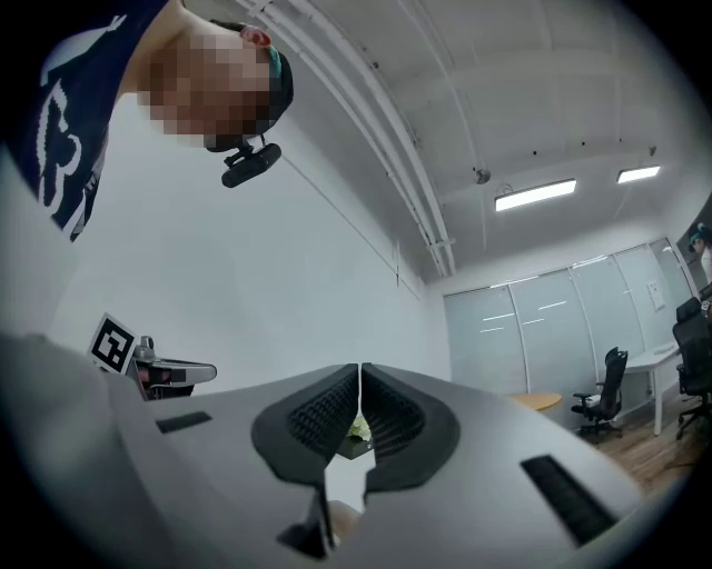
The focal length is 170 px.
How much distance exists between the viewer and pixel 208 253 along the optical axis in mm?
442

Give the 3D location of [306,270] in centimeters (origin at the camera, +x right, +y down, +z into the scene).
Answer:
(-25.0, -5.6, 79.4)

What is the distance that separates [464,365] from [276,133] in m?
3.258

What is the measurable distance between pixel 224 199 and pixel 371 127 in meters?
1.244

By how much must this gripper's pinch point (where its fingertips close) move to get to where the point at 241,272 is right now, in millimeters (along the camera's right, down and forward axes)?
(-410, -87, 427)

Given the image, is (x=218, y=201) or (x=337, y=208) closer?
(x=218, y=201)

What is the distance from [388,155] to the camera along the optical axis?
47.68 inches

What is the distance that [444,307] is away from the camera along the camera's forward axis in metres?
2.608

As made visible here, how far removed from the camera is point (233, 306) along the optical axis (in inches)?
19.08

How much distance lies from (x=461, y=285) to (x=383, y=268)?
72.22 inches

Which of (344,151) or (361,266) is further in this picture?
(344,151)

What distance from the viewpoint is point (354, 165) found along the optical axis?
1.649 meters

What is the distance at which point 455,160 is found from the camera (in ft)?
6.345

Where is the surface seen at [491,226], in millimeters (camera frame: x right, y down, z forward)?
(2342, -989, 2431)

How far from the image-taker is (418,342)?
6.506 ft

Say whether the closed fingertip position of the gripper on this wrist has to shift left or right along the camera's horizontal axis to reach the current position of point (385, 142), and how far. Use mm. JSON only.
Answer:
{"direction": "right", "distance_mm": 228}

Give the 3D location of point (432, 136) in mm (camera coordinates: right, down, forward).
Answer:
(996, -1970, 1731)

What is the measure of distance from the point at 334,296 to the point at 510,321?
261.9cm

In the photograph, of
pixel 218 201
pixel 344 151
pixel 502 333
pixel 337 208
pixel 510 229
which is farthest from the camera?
pixel 510 229

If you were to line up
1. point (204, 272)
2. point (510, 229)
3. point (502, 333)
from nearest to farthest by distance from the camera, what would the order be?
point (204, 272) → point (502, 333) → point (510, 229)

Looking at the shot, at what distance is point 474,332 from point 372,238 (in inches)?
84.05

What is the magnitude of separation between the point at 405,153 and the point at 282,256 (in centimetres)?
145.9

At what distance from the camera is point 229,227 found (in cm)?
51.7

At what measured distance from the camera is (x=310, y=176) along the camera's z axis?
0.947 meters

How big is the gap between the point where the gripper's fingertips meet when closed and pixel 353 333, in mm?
909

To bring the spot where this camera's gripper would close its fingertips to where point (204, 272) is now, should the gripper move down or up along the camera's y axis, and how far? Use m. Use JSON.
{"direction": "up", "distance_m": 0.083}

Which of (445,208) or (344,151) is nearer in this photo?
(344,151)
